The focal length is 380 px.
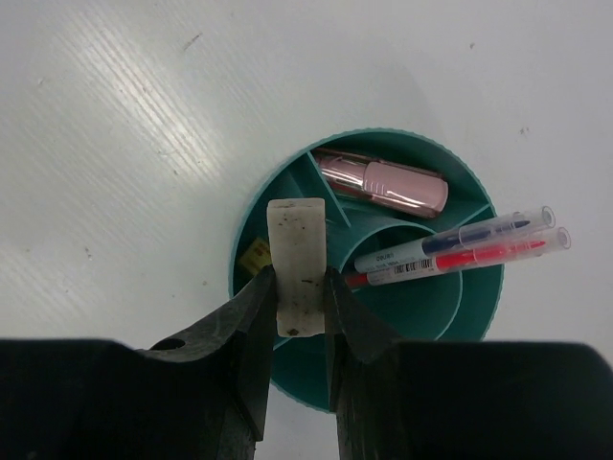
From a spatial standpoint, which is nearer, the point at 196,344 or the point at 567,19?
the point at 196,344

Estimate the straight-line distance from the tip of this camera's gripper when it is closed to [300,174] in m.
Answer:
0.058

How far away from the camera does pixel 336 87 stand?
10.57 inches

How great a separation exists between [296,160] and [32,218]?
179 mm

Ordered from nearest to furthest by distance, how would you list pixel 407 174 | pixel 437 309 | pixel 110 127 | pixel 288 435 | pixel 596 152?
pixel 437 309
pixel 407 174
pixel 110 127
pixel 288 435
pixel 596 152

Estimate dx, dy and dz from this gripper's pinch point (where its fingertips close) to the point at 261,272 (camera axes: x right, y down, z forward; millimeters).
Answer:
(-14, -3, -13)

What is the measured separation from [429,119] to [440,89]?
2.4cm

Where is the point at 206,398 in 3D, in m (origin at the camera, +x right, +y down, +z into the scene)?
(-0.018, 0.028, 0.060)

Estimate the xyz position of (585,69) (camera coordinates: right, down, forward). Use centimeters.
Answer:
(23.1, -13.5, 31.7)

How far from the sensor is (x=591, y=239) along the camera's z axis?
13.36 inches

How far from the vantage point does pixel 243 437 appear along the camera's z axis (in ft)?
0.292

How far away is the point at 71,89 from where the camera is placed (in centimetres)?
23.0

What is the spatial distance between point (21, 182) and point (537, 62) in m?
0.387

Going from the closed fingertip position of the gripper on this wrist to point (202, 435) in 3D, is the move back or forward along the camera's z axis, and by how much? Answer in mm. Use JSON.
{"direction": "back", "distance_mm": 83}

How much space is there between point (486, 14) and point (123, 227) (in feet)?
1.021

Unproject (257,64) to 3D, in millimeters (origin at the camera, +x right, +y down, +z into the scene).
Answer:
(-39, -110, 254)

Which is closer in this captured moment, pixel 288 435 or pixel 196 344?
pixel 196 344

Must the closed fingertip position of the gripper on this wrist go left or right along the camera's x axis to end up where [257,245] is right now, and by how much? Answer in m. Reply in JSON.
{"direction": "left", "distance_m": 0.027}

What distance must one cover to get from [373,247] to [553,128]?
0.223 m

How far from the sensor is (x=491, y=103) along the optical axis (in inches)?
11.79

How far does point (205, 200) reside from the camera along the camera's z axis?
0.256 metres

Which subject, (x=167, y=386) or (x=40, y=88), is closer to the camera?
(x=167, y=386)

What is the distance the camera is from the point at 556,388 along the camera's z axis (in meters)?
0.031

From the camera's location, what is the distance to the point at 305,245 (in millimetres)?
134

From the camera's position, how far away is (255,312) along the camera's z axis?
0.100m

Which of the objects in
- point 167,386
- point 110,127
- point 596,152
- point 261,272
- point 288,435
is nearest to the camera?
point 167,386

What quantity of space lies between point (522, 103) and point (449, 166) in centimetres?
15.8
